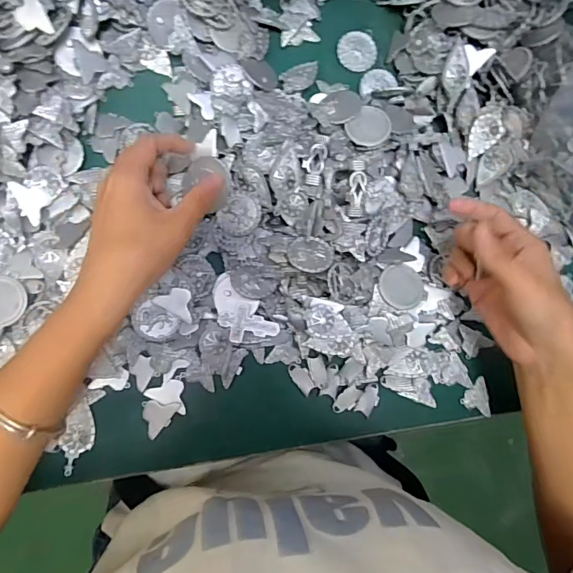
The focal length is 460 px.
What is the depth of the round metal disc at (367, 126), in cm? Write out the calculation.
Endpoints: (353, 142), (385, 112)
Real size ≈ 3.9 cm
Apparent size = √((385 - 353)² + (142 - 112)²) = 44 px
Depth = focal length · real size / apparent size = 460 · 3.9 / 44 = 40.8 cm
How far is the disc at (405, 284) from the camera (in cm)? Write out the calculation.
Endpoints: (377, 287), (424, 287)
Real size ≈ 4.1 cm
Apparent size = 424 - 377 = 47 px
Depth = focal length · real size / apparent size = 460 · 4.1 / 47 = 40.1 cm
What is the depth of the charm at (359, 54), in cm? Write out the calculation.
Endpoints: (357, 30), (357, 72)
Real size ≈ 4.0 cm
Apparent size = 72 - 30 = 42 px
Depth = focal length · real size / apparent size = 460 · 4.0 / 42 = 43.8 cm
